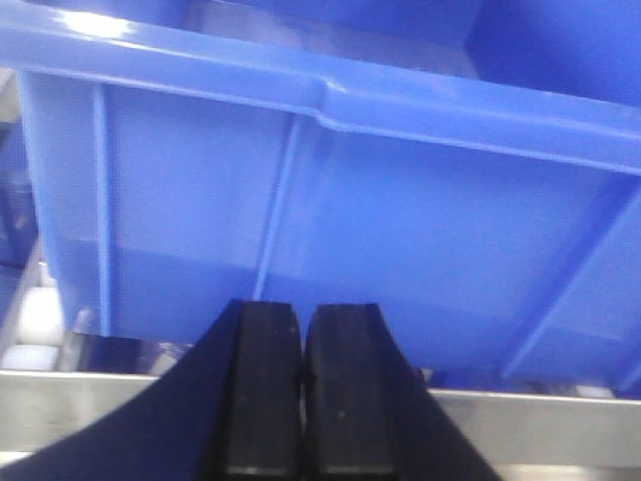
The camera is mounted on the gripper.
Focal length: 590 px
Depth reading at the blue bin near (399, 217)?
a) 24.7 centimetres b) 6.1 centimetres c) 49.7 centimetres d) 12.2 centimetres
a
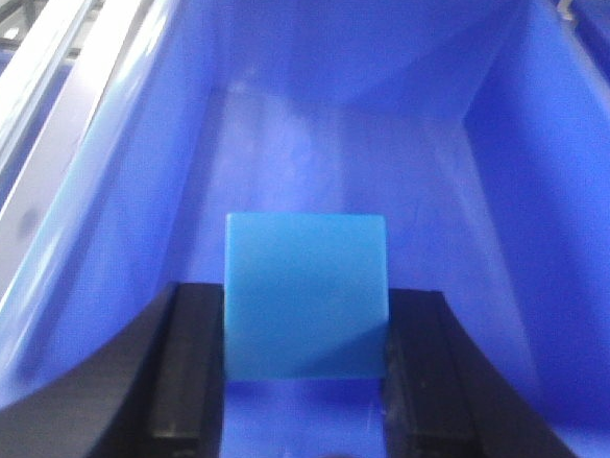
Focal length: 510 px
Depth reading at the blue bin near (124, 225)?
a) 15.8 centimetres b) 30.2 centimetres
b
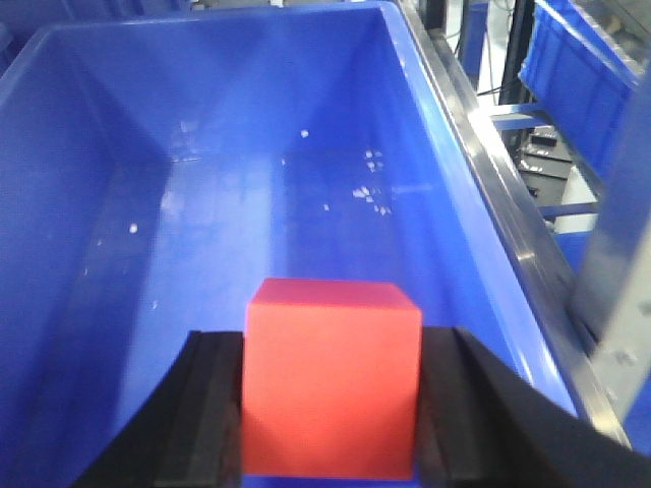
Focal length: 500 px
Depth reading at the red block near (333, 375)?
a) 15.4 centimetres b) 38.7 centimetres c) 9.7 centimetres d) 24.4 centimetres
c
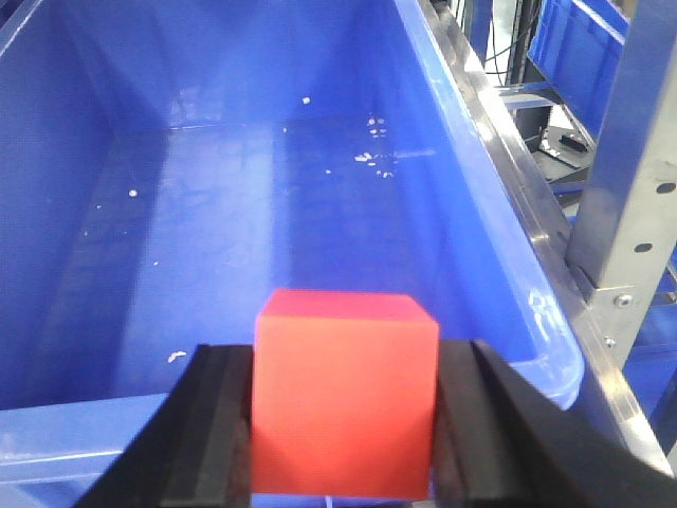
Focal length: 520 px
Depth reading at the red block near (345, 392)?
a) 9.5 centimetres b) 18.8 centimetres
a
